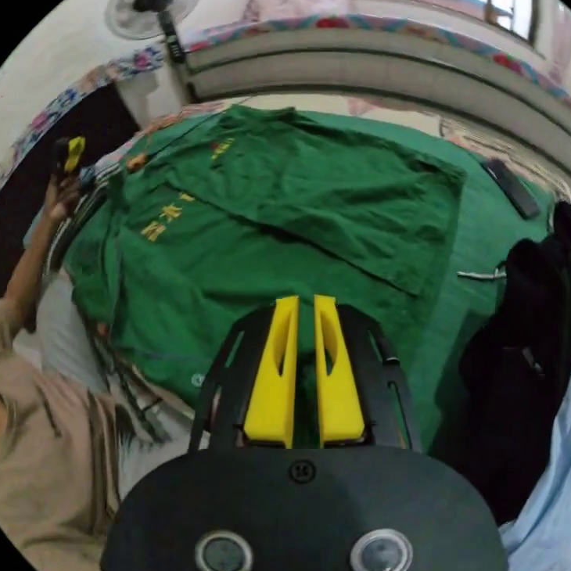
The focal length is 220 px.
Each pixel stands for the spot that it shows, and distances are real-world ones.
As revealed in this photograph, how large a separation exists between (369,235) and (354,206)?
0.321ft

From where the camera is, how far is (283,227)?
538 mm

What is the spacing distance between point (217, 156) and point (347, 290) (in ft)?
2.401

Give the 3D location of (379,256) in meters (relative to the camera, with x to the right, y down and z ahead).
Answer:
(0.211, -0.069, 0.467)

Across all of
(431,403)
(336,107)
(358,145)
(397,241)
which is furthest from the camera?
(336,107)

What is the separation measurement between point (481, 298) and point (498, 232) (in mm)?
246

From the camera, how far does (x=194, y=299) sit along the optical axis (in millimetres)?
522

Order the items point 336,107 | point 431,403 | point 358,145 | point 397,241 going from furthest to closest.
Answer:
point 336,107 > point 358,145 > point 397,241 > point 431,403

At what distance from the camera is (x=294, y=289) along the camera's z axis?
0.473m

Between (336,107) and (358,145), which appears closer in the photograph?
(358,145)

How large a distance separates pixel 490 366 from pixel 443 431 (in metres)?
0.169

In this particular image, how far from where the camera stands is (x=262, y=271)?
0.516 meters

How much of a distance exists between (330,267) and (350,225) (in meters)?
0.125

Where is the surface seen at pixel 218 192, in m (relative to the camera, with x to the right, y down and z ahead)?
(-0.224, -0.306, 0.686)

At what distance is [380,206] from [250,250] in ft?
1.153

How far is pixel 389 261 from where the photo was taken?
0.456 meters

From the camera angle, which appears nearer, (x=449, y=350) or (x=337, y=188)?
(x=449, y=350)

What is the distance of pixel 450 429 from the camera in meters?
0.295

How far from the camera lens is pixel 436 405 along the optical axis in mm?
324

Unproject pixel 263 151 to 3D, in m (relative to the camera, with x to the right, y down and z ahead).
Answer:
(-0.088, -0.496, 0.740)

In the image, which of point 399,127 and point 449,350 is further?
point 399,127

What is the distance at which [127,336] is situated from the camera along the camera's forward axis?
0.511 meters

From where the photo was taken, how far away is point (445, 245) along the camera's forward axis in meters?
0.447
